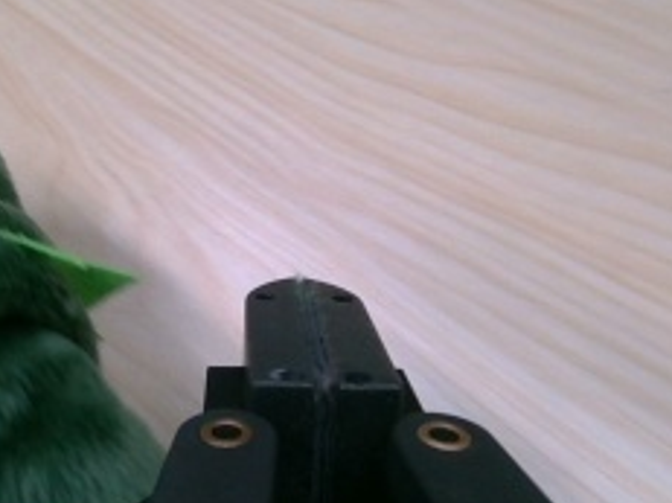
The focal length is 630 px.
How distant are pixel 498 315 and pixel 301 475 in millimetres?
95

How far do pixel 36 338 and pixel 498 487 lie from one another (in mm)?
66

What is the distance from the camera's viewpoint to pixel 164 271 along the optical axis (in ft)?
0.55

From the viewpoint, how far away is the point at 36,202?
18.2 cm

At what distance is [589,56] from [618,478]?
0.434 ft

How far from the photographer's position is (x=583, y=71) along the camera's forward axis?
0.21 m

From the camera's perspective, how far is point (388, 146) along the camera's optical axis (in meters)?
0.19

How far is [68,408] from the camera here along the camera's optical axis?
0.09 m

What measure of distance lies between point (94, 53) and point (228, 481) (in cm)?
20.2

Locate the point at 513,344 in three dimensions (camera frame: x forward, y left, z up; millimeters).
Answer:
(156, -41, -22)

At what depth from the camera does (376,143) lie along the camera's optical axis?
19.4 cm

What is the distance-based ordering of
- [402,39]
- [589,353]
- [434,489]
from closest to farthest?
[434,489]
[589,353]
[402,39]

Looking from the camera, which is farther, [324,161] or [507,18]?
[507,18]

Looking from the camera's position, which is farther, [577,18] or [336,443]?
[577,18]

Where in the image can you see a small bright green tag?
(74,274)

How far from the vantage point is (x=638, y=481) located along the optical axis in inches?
5.44

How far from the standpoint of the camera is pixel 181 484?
0.194 feet

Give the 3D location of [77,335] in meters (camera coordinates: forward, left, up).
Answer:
(0.105, 0.046, -0.015)
